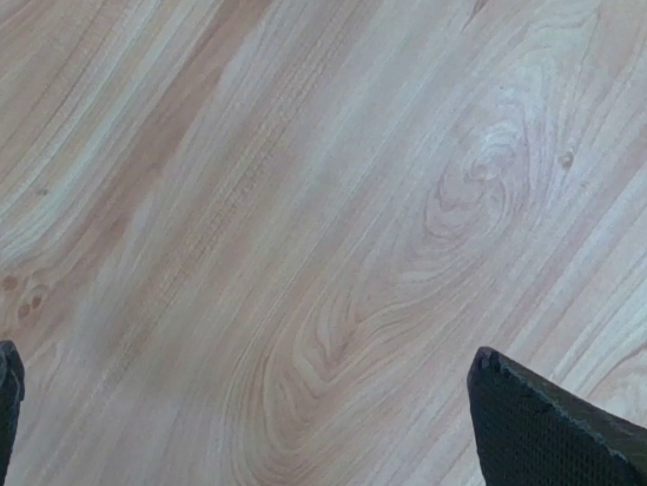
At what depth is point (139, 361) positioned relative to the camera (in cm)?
26.2

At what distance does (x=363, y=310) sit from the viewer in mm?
267

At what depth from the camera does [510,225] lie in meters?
0.270

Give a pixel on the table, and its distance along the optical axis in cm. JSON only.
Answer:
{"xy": [244, 80], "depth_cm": 26.4}

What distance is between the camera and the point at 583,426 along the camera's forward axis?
104 millimetres

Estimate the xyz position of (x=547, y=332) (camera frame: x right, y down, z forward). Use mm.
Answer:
(76, 31, 270)

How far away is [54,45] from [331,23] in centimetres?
9.6

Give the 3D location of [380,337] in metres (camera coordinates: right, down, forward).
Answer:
(0.019, 0.033, 0.267)

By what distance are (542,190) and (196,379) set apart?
136mm

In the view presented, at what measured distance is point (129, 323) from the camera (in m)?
0.262

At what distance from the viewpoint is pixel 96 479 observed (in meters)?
0.261

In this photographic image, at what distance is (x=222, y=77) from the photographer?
26.3cm

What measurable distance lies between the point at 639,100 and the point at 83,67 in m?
0.191

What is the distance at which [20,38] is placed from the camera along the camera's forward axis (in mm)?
259

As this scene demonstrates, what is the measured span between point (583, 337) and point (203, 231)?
0.136 m
